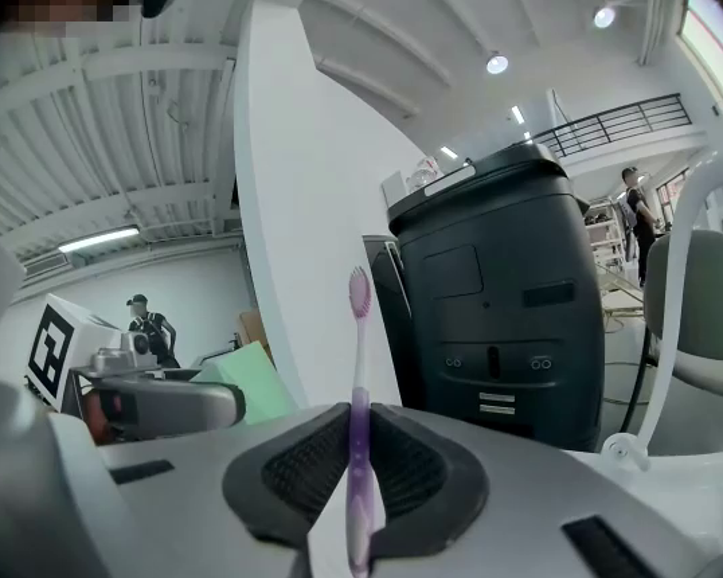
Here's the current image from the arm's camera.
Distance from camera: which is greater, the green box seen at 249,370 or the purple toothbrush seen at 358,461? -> the green box
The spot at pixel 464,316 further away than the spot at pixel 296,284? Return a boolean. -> true
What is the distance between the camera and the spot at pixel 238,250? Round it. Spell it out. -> one hundred thirty-five inches
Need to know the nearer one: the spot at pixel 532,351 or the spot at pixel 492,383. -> the spot at pixel 532,351
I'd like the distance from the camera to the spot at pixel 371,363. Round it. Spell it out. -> eighteen inches
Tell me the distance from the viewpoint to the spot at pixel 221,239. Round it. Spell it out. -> one hundred twenty-five inches
